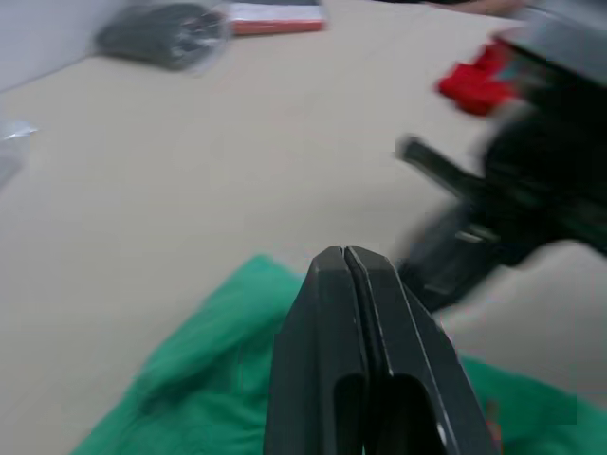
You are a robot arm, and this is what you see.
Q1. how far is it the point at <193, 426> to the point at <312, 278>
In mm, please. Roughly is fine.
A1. 155 mm

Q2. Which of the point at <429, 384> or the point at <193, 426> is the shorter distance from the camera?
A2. The point at <429, 384>

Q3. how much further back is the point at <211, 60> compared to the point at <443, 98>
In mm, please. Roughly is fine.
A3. 118 mm

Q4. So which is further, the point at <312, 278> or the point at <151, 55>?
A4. The point at <151, 55>

